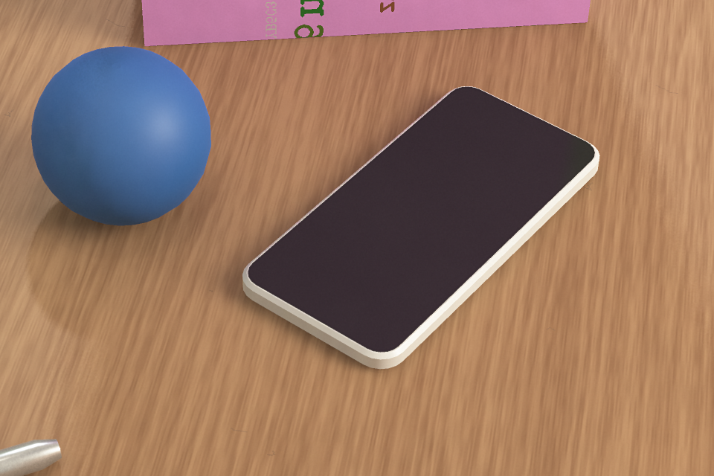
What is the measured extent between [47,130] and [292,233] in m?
0.098

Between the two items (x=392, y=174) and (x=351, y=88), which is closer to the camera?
(x=392, y=174)

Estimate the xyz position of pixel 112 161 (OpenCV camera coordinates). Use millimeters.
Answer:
(-87, -27, 718)

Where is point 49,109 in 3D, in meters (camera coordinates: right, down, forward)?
(-0.111, -0.047, 0.728)

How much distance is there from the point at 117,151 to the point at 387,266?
0.107 meters

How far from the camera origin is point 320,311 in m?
0.722

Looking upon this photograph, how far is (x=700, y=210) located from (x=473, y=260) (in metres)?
0.099

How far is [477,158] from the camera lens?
0.783 metres

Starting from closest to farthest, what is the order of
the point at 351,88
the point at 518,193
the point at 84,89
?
the point at 84,89 → the point at 518,193 → the point at 351,88

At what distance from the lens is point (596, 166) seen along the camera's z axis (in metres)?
0.787

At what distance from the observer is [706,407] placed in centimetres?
70.4

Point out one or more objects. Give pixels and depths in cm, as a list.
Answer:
- phone [420, 226]: 75.5 cm

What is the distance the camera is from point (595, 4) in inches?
34.27

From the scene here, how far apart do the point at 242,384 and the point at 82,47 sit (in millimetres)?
202

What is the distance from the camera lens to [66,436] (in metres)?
0.687

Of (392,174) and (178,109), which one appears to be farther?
(392,174)

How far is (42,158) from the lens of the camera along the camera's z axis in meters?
0.732

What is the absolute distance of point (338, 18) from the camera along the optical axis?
33.16 inches
